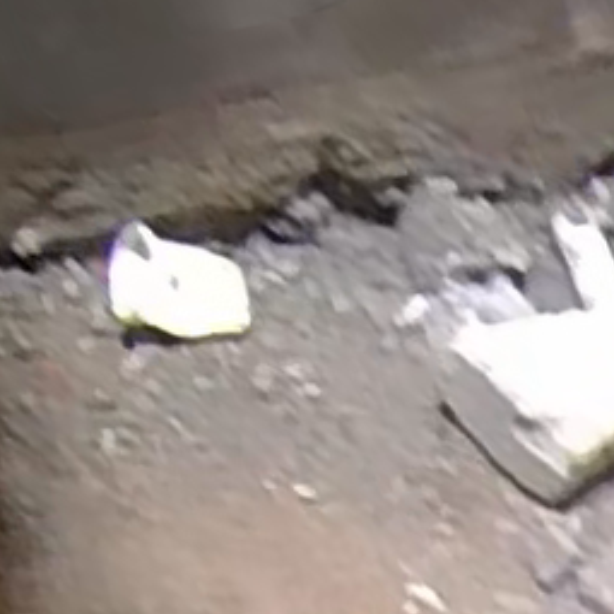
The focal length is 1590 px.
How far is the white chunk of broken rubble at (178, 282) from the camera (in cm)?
112.4
